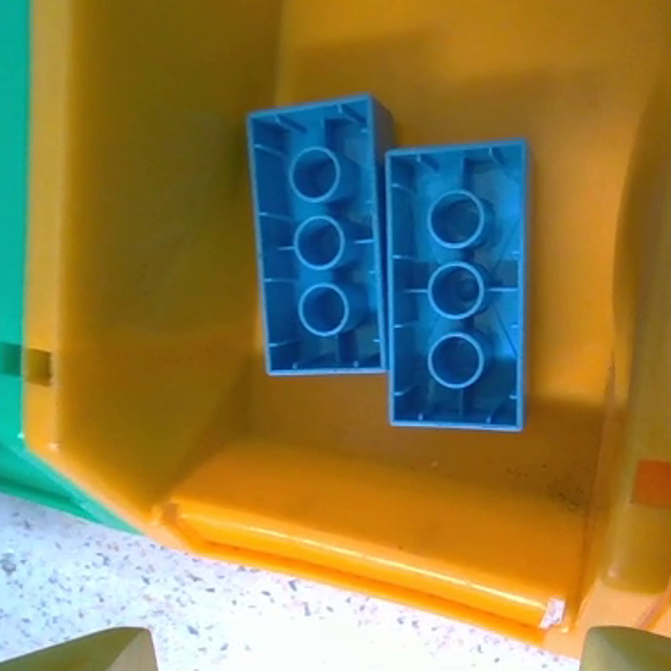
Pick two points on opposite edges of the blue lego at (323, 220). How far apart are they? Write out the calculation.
Real size ≈ 6.3 cm
Edges: (319, 102), (329, 372)
Size in the image = √((329 − 319)² + (372 − 102)²) = 270 px
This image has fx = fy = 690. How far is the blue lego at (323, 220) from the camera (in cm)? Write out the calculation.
Distance = focal length × real size ÷ size in the image = 690 × 6.3 ÷ 270 = 16.1 cm
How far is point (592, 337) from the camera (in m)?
0.171
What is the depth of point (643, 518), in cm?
10.0
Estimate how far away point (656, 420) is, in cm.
9.7
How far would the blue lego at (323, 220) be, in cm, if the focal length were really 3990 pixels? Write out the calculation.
Distance = focal length × real size ÷ size in the image = 3990 × 6.3 ÷ 270 = 93.1 cm
